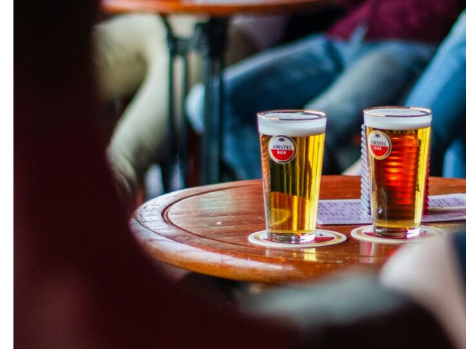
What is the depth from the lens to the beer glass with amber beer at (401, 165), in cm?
180.4
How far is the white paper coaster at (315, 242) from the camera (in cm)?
179.9
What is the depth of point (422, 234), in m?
1.812
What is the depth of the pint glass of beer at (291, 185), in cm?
179.0
